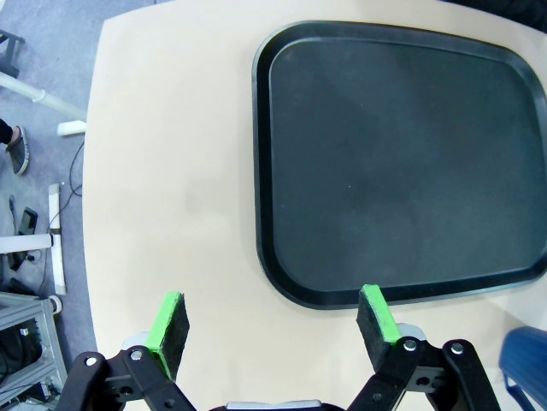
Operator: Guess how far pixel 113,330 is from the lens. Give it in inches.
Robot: About 10.9 in.
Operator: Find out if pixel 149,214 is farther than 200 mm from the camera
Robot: Yes.
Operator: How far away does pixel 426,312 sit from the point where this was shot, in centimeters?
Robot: About 26.2 cm.
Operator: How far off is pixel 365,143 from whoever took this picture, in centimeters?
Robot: About 26.5 cm.
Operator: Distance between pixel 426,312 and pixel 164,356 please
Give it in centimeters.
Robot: About 25.6 cm.
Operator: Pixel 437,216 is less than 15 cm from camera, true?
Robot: No.
